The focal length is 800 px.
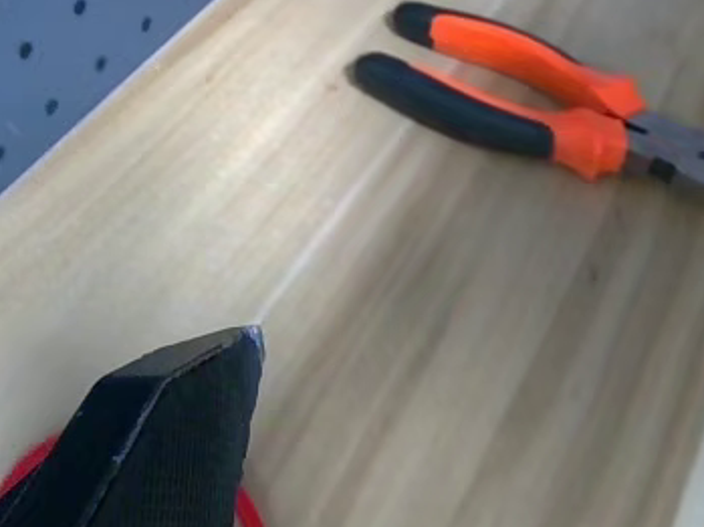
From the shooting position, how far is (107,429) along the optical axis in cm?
7.4

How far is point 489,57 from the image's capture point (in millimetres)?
316

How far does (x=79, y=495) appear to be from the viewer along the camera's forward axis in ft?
0.219

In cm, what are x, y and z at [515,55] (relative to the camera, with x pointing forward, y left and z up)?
(30.9, -6.4, 8.2)

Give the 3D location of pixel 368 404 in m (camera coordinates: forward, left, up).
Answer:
(0.252, -0.005, -0.045)

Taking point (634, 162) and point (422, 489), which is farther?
point (634, 162)

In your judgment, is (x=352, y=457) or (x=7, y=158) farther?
(x=7, y=158)

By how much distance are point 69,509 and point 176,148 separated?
0.813 ft

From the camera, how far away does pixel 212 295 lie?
27.1 cm

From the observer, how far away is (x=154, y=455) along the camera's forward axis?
0.075 metres

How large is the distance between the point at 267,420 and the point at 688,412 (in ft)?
0.445

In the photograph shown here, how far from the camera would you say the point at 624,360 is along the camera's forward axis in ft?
0.848

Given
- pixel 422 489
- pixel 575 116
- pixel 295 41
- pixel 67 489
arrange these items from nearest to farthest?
1. pixel 67 489
2. pixel 422 489
3. pixel 575 116
4. pixel 295 41

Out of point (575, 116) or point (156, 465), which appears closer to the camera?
point (156, 465)

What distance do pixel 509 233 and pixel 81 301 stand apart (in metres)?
0.146

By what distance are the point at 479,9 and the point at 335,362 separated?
178mm

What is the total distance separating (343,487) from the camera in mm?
239

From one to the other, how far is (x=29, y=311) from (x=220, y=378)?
0.195m

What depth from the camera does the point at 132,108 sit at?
30.9cm

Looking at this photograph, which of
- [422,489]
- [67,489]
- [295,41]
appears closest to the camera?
[67,489]

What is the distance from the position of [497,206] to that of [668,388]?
0.090 m

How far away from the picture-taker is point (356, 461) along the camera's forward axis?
0.243m

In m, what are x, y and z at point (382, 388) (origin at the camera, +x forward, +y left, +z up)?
(0.255, -0.010, -0.040)
